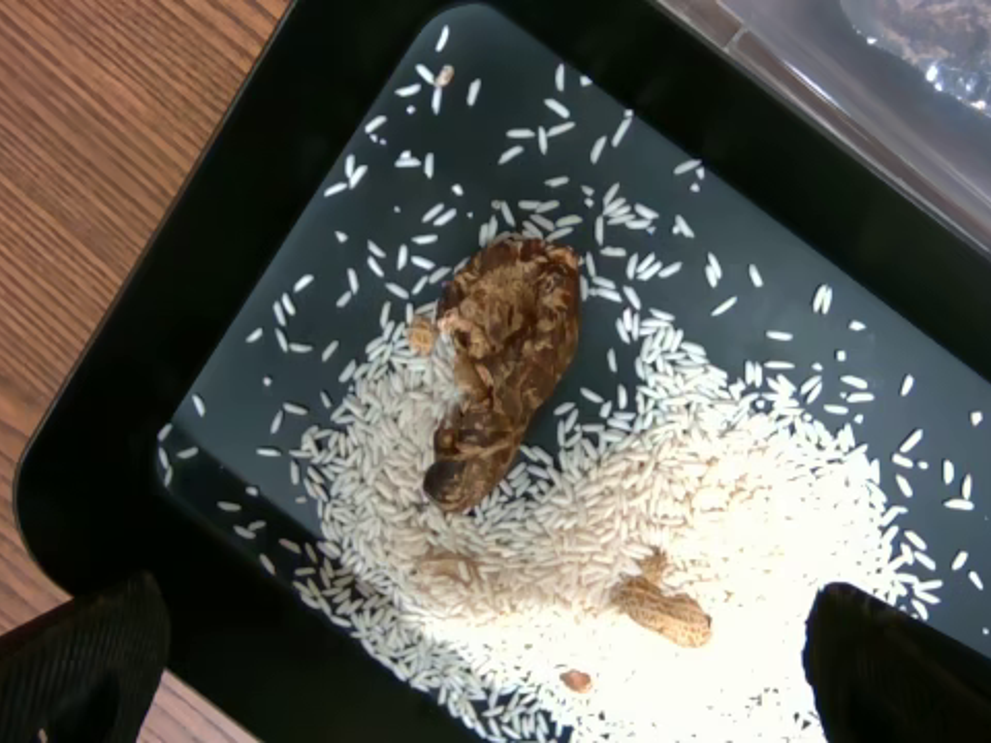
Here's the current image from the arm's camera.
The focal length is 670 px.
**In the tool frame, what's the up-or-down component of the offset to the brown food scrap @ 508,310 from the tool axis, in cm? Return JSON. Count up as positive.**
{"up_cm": 1.7}

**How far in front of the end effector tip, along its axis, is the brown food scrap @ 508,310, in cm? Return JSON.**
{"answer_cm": 7.6}

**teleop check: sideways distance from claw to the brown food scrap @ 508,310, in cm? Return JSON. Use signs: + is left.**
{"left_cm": -0.5}

